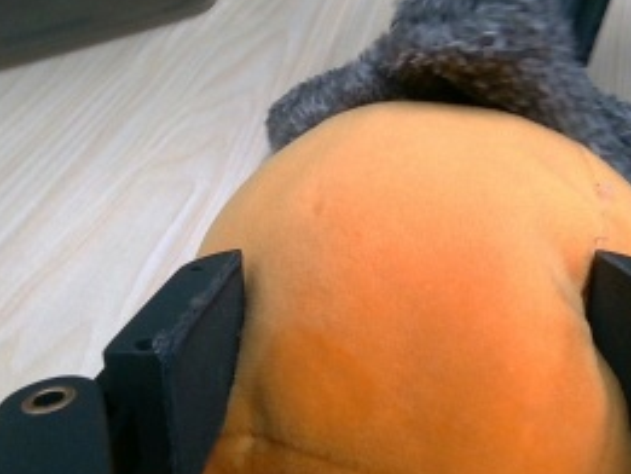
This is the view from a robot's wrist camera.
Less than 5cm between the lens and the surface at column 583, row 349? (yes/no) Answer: No
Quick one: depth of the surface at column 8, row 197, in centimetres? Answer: About 24cm
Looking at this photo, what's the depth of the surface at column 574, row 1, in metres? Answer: About 0.14m
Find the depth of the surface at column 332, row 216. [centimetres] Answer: About 9cm
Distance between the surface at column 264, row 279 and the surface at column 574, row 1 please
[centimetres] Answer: About 12cm
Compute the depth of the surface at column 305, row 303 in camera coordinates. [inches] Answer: About 3in
